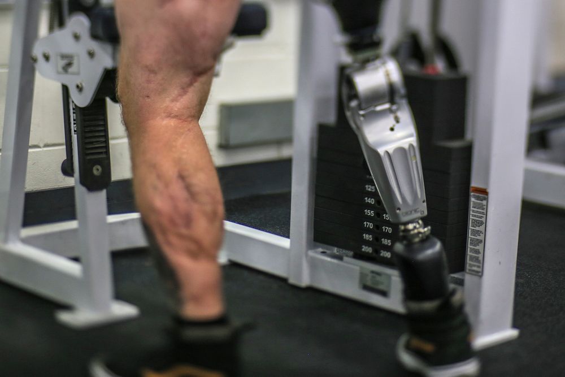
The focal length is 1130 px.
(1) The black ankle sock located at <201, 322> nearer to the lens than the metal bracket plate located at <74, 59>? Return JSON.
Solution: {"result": true}
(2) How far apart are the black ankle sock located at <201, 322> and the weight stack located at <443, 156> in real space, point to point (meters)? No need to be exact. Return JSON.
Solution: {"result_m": 0.7}
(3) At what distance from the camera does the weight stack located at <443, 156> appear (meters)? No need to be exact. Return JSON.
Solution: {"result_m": 2.2}
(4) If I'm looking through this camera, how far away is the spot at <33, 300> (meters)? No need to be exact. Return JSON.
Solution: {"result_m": 2.2}
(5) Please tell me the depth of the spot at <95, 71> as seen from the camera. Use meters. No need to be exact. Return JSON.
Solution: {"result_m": 2.1}
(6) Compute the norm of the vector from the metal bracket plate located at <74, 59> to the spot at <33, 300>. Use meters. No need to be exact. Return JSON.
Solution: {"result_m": 0.5}
